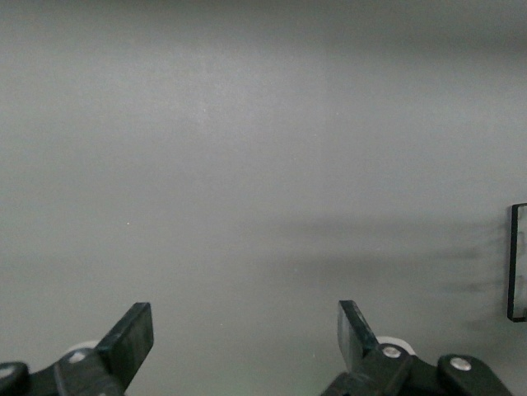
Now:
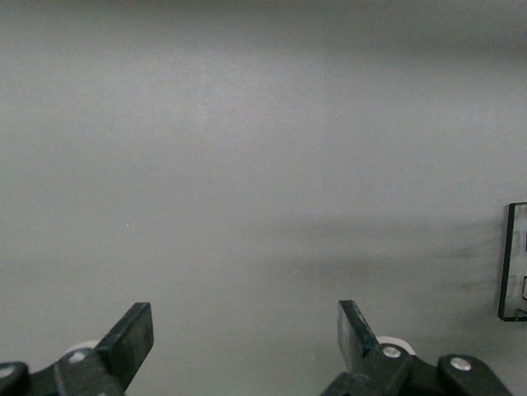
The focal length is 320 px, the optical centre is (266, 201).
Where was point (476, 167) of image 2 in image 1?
[480, 165]
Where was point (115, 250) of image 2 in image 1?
[115, 249]
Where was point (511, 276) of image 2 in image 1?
[518, 277]
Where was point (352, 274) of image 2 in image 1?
[354, 273]
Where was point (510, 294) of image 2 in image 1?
[518, 295]
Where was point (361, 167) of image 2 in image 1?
[362, 165]
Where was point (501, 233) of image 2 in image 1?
[506, 232]
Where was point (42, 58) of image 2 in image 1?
[42, 55]
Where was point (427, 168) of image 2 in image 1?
[430, 166]
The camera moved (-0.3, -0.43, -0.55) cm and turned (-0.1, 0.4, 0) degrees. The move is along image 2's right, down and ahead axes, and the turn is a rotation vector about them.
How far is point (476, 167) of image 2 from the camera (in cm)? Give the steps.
In image 1: (480, 165)
Lens distortion: small
Without the rotation = (480, 165) rotated by (0.1, -0.4, 0) degrees = (477, 165)
Parallax in y = 165 - 167 = -2 px, too small to triangulate
Depth by eye ≈ 56.3 cm
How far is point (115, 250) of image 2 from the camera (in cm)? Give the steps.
In image 1: (115, 249)
Lens distortion: small
Without the rotation = (115, 249) rotated by (0.1, -0.4, 0) degrees = (112, 249)
Parallax in x = 112 - 115 = -3 px, too small to triangulate
Depth by eye ≈ 60.3 cm
